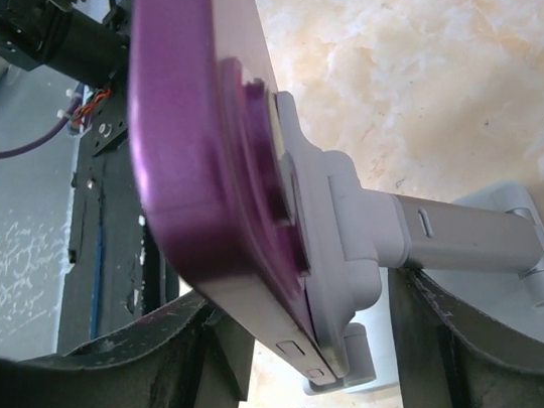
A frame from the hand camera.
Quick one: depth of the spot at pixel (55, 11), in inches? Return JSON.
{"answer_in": 16.5}
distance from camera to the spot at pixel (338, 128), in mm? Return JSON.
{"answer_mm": 252}
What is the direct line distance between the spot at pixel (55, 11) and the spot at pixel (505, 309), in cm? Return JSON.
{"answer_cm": 44.1}
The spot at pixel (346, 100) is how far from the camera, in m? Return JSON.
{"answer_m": 0.254}
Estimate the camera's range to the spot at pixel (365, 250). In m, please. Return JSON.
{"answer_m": 0.107}
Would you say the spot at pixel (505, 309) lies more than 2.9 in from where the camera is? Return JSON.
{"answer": true}
